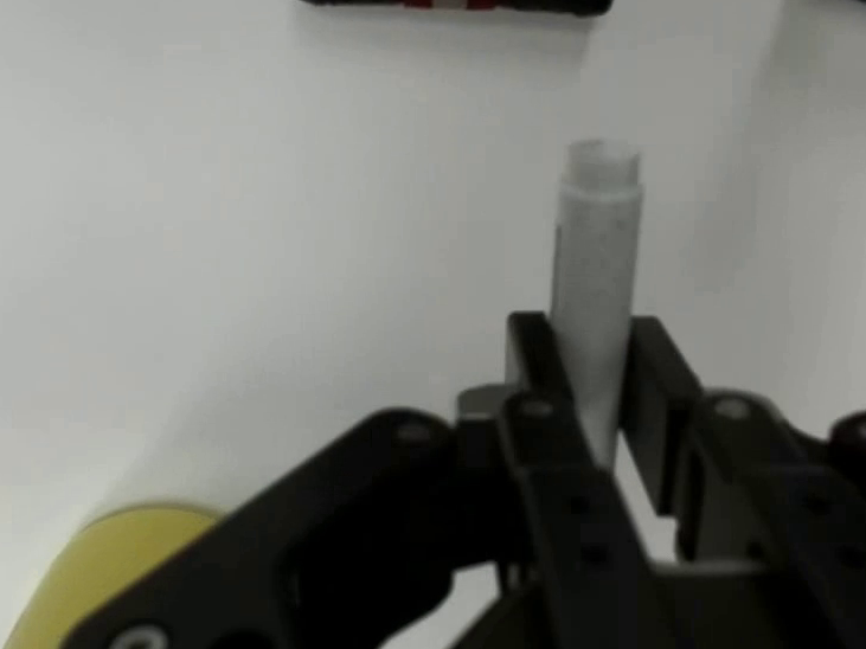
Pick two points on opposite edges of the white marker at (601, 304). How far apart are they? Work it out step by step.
Physical span ≈ 1.5 cm
Edges: (552, 300), (632, 308)
Span in pixels = √((632 - 552)² + (308 - 300)²) = 80 px
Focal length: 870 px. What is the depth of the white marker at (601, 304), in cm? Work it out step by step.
Depth = focal length × physical span / span in pixels = 870 × 1.5 / 80 = 16.3 cm
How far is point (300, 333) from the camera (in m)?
0.29
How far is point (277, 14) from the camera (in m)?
0.26
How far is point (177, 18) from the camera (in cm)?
25.3
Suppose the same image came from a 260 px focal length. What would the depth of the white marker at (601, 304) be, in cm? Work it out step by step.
Depth = focal length × physical span / span in pixels = 260 × 1.5 / 80 = 4.9 cm
